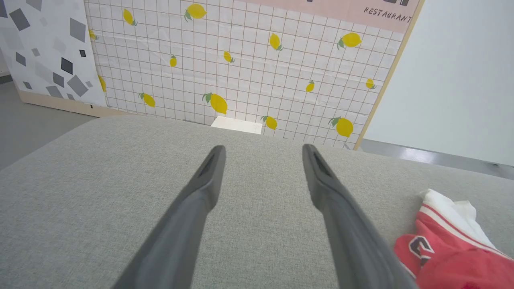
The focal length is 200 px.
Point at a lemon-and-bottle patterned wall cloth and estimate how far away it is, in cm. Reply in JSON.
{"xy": [277, 62], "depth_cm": 78.6}
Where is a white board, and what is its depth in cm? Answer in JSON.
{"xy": [443, 113], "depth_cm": 99.6}
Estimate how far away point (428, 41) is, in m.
0.845
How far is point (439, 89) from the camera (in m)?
0.937
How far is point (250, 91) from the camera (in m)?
0.856
